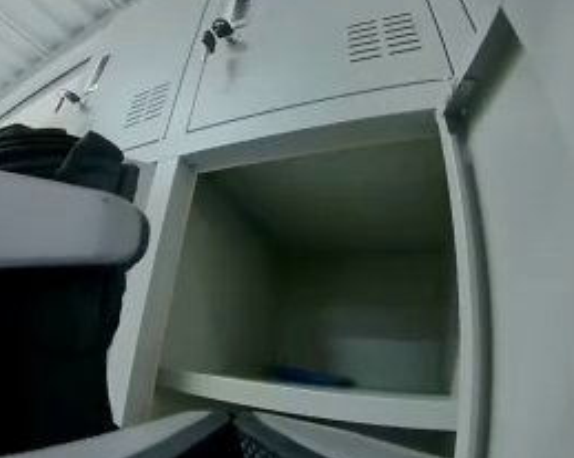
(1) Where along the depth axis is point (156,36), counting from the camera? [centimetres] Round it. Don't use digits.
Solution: Forty-eight centimetres.
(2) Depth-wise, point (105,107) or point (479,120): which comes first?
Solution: Point (479,120).
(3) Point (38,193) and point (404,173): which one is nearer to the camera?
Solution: Point (38,193).
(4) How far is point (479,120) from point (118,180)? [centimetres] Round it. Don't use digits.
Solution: Twenty-three centimetres.
